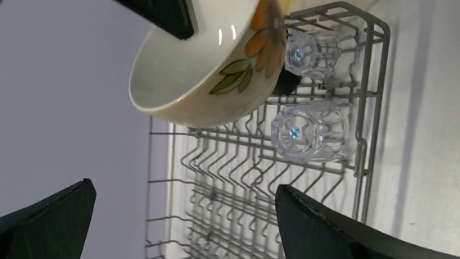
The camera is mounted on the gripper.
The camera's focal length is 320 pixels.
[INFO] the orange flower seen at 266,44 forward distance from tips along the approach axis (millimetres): 73
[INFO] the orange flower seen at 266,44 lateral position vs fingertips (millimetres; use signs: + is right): +42
